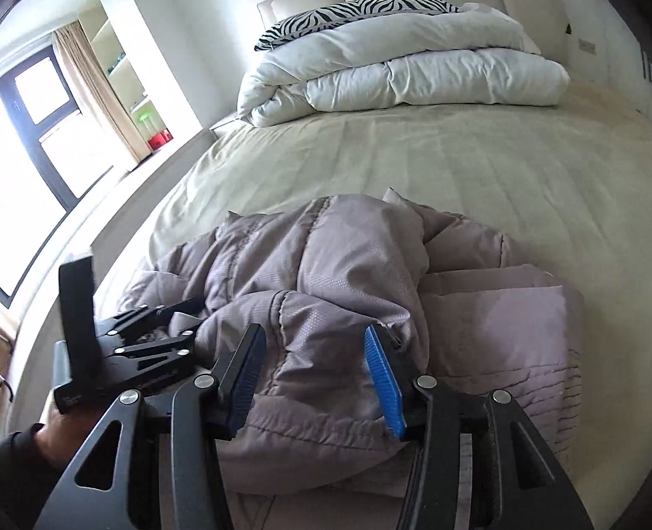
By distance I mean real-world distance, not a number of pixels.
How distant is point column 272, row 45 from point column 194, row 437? 842mm.
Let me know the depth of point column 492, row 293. 161mm.
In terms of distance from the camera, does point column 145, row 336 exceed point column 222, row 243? Nope.
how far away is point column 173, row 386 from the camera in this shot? 162mm.
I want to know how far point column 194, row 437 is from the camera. 50mm.
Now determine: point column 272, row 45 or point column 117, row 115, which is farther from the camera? Point column 117, row 115.
